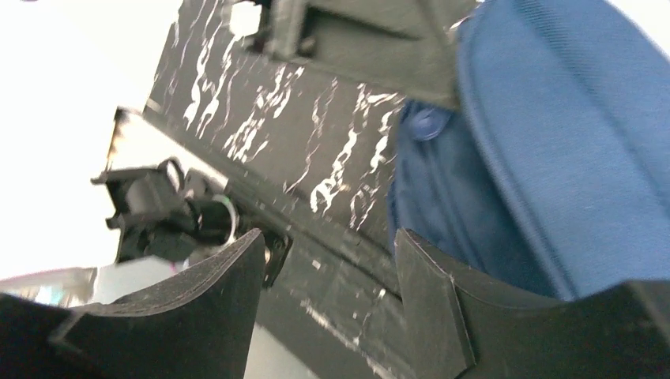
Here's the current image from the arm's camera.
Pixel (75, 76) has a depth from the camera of 19 inches.
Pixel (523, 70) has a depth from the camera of 5 inches.
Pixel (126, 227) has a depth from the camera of 11 inches.
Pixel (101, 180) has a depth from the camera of 12 inches.
